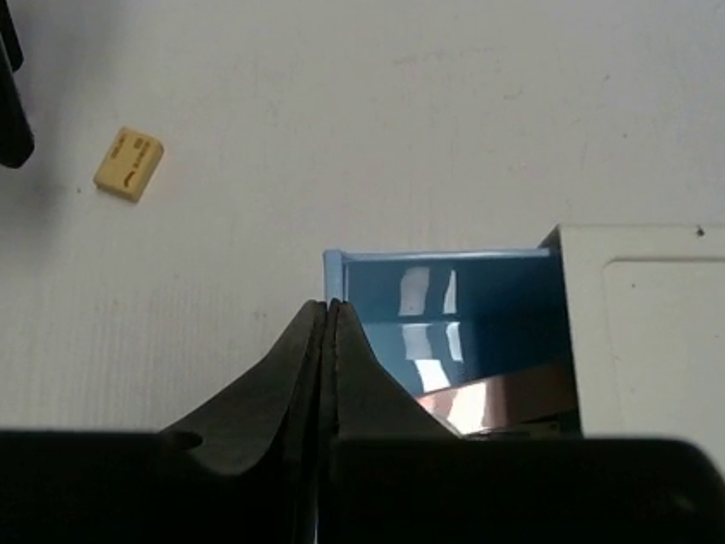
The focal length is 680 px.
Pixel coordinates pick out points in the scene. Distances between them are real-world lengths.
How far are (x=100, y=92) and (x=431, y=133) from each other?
17.9 centimetres

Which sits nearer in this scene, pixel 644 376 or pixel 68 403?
pixel 644 376

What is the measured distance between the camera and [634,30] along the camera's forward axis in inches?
15.18

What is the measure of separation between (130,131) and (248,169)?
0.06 m

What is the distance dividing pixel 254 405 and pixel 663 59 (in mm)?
372

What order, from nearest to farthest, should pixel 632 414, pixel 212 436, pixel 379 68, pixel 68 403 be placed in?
pixel 212 436 → pixel 632 414 → pixel 68 403 → pixel 379 68

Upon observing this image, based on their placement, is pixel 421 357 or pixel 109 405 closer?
pixel 421 357

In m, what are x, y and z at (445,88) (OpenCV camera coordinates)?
(0.045, -0.101, 0.367)

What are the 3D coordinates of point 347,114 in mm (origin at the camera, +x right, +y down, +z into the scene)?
(-8, -85, 359)

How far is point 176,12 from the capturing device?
37.4 centimetres

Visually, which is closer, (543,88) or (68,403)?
(68,403)

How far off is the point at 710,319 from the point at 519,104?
224 millimetres

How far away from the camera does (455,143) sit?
35.6 centimetres

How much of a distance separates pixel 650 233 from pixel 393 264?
0.218 ft

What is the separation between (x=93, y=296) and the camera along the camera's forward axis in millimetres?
322

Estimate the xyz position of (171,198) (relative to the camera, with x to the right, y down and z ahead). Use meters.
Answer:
(-0.097, -0.037, 0.339)

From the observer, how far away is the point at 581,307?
16.6 centimetres

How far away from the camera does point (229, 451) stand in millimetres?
72

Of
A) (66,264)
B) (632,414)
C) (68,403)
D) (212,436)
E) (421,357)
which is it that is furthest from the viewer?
(66,264)

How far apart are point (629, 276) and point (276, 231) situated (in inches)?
7.92

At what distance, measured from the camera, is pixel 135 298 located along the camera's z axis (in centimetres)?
32.3

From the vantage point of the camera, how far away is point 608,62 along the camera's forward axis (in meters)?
0.38

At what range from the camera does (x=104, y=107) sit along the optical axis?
354 millimetres
